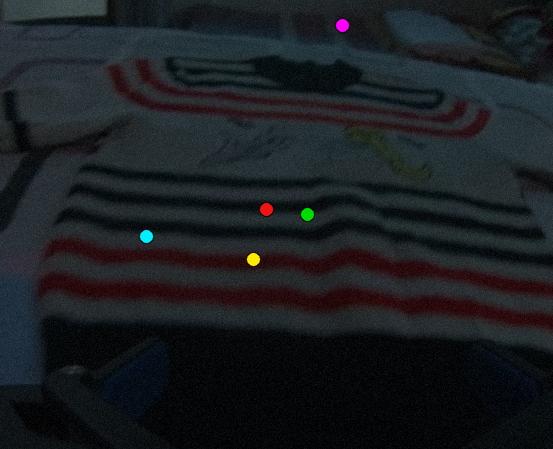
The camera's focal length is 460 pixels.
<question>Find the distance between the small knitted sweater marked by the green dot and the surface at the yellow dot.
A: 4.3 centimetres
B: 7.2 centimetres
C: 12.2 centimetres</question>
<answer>B: 7.2 centimetres</answer>
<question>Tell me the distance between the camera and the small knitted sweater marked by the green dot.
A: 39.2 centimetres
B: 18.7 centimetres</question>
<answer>A: 39.2 centimetres</answer>
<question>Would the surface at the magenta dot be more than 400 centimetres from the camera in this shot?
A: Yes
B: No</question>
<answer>B: No</answer>
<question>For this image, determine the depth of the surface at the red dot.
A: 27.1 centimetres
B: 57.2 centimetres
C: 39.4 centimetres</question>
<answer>C: 39.4 centimetres</answer>
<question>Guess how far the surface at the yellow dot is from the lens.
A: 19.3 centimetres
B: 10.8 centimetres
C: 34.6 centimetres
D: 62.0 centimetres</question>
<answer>C: 34.6 centimetres</answer>
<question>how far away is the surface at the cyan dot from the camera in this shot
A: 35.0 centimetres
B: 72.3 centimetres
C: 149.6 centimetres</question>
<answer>A: 35.0 centimetres</answer>
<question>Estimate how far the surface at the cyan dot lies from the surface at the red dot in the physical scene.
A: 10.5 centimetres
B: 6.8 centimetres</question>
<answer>A: 10.5 centimetres</answer>
